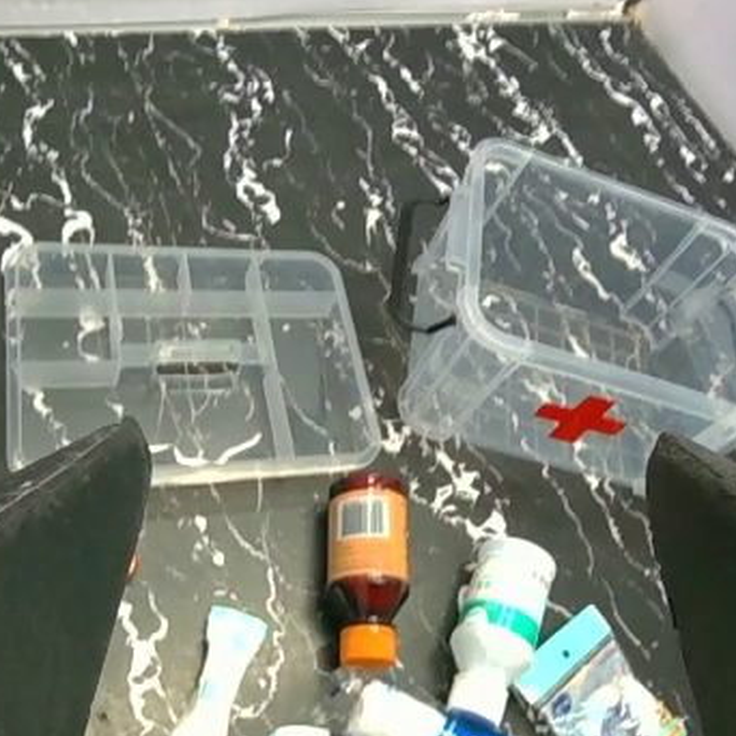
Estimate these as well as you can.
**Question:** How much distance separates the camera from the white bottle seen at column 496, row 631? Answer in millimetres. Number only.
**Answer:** 446

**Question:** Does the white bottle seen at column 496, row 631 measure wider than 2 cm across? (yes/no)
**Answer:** Yes

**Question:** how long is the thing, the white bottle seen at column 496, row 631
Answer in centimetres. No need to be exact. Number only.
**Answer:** 10

